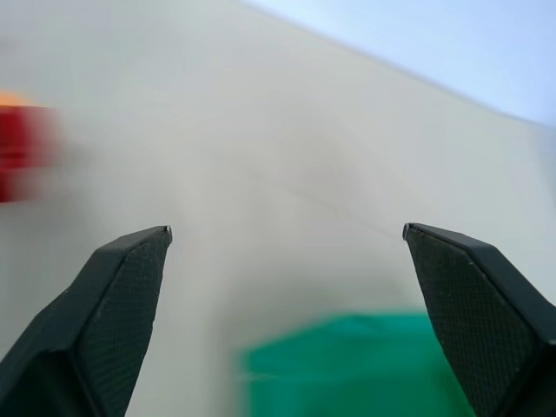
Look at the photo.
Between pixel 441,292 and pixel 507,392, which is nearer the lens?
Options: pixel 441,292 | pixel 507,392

pixel 507,392

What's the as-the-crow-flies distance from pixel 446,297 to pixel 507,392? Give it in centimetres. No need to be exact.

2 cm

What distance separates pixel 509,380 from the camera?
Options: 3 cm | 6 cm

6 cm

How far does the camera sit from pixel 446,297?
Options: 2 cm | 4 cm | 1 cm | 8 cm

8 cm

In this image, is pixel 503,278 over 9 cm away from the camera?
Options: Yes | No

No

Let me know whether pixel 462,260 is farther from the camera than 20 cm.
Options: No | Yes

No

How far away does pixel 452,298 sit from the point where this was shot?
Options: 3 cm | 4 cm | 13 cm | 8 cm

8 cm

